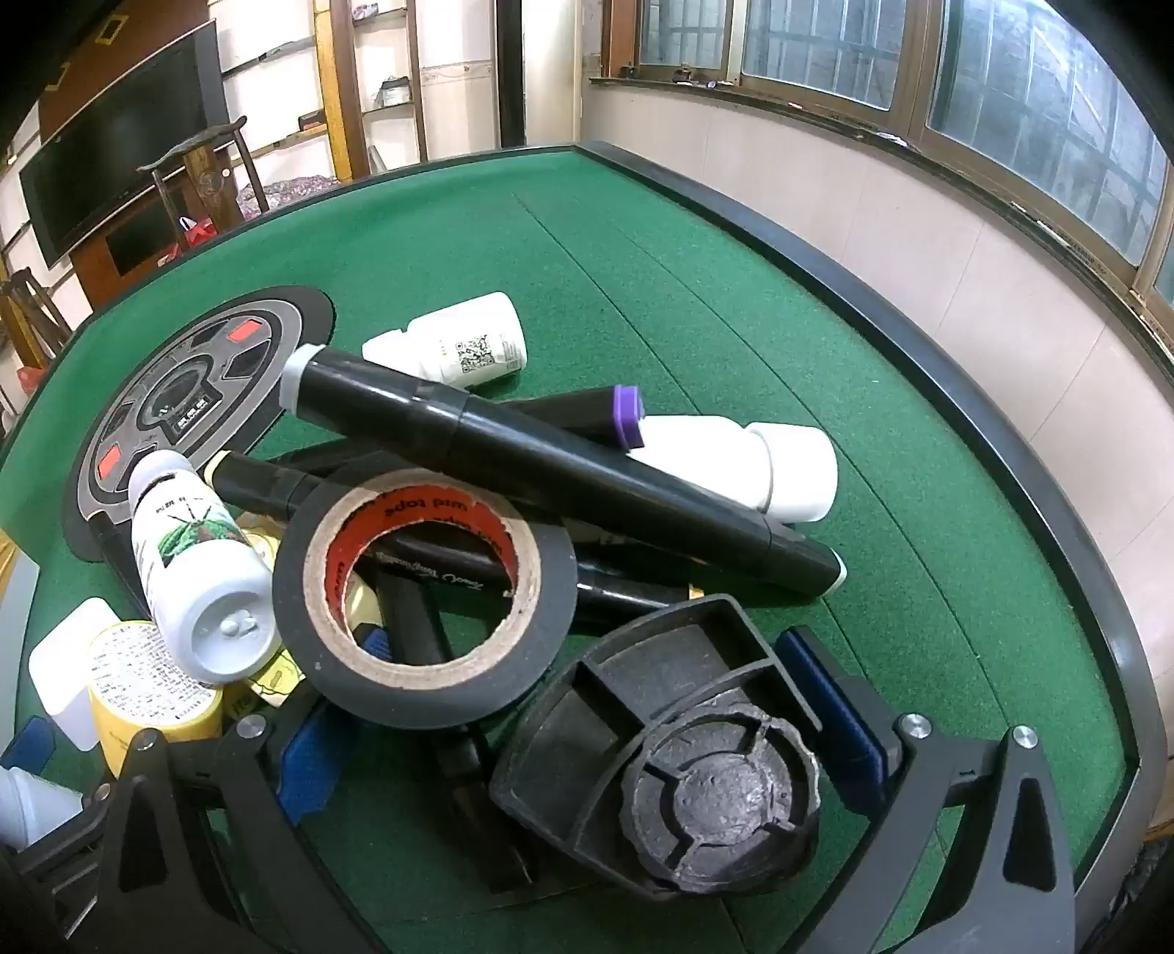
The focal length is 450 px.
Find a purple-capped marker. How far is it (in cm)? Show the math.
Position in the image: (626, 415)
Opposite edges: (628, 386), (628, 451)
Size in the image = 451 − 386 = 65 px
Physical size ≈ 1.4 cm
Distance = focal length × physical size / size in the image = 450 × 1.4 / 65 = 9.7 cm
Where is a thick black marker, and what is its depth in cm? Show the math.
Position in the image: (558, 470)
Opposite edges: (550, 510), (577, 435)
Size in the image = √((577 − 550)² + (510 − 435)²) = 80 px
Physical size ≈ 1.6 cm
Distance = focal length × physical size / size in the image = 450 × 1.6 / 80 = 9.0 cm
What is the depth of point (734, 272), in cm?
24.6
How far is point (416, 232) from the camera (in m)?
0.293
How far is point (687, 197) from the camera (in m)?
0.322
